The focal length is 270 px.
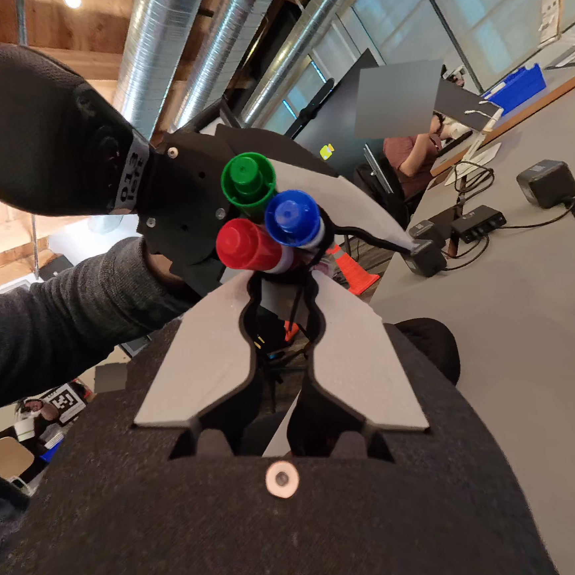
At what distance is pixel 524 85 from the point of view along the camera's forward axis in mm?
1242

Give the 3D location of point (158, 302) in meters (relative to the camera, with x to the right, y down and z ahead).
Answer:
(-0.121, 0.015, 0.249)

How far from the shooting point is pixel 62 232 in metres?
4.374

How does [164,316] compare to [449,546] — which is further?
[164,316]

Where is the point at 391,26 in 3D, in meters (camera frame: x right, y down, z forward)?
(1.384, -3.452, 3.702)

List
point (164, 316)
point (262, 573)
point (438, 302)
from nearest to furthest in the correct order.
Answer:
1. point (262, 573)
2. point (164, 316)
3. point (438, 302)

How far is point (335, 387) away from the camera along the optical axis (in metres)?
0.070

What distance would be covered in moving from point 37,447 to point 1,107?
7.427 ft

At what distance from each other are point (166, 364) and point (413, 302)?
1.271ft

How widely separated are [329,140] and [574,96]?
2.700 m

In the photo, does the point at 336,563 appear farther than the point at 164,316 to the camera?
No

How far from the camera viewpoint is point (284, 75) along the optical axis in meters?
4.050

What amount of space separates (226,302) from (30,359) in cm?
30.2

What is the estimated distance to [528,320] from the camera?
0.233 m

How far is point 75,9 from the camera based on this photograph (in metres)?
2.294

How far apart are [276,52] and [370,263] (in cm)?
358.2

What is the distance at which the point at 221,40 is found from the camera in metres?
2.743

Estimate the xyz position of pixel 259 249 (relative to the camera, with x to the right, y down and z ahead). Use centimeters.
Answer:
(-1.0, -1.2, 9.0)

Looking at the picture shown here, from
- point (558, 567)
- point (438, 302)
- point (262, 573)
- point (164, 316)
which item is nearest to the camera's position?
point (262, 573)

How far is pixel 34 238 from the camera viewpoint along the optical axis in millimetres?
3660

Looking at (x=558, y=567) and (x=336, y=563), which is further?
(x=558, y=567)

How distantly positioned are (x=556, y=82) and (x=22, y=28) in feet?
9.850

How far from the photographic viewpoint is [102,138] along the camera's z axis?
0.304ft
